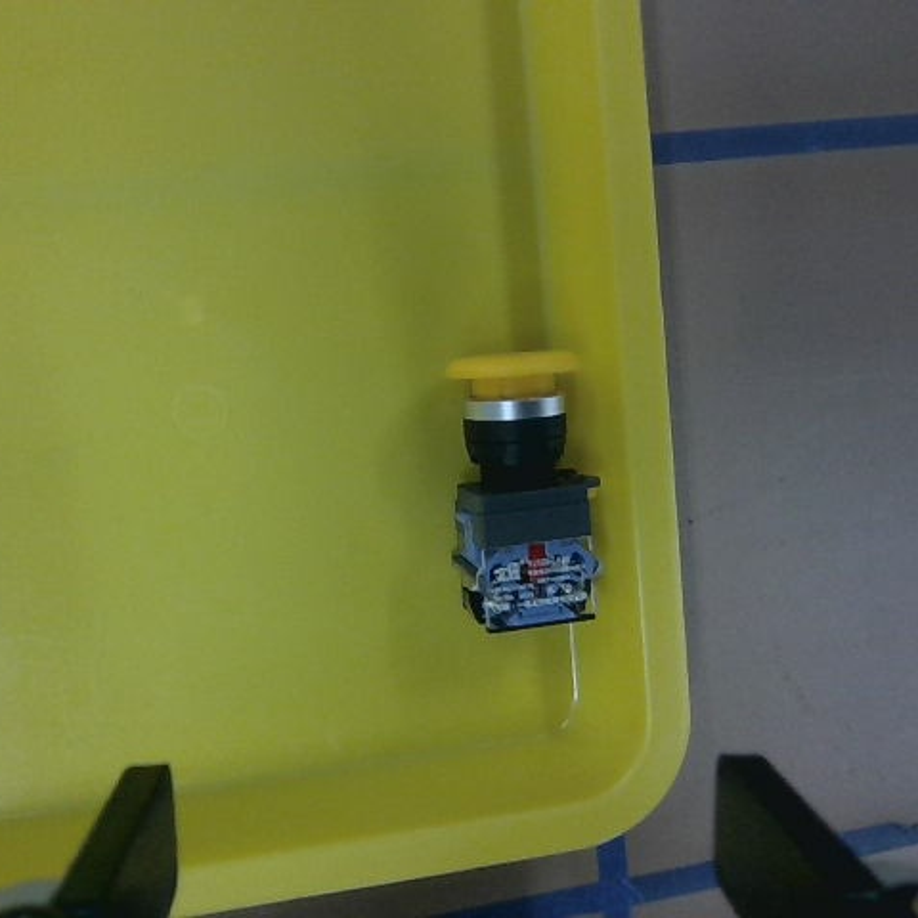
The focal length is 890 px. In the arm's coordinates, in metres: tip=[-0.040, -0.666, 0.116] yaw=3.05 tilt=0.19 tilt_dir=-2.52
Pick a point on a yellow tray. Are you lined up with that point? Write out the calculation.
Yellow tray: pixel (125, 278)
Spot straight below the gripper: (361, 653)
Gap right in the picture ≈ -0.067 m
Gap up in the picture ≈ 0.112 m
Picture right, in the arm's axes = (cos(yaw), sin(yaw)) = (cos(3.05), sin(3.05)) = (-0.996, 0.091)
Picture up, in the arm's axes = (-sin(yaw), cos(yaw)) = (-0.091, -0.996)
Move = gap right · picture right + gap up · picture up = -0.067 · (-0.996, 0.091) + 0.112 · (-0.091, -0.996) = (0.057, -0.118) m
Goal = tip + move = (-0.040, -0.666) + (0.057, -0.118) = (0.017, -0.784) m
Distance to move = √(0.057² + (-0.118)²) = 0.131 m
Lined up (within 0.02 m)? 0.131 ≥ 0.02, so no
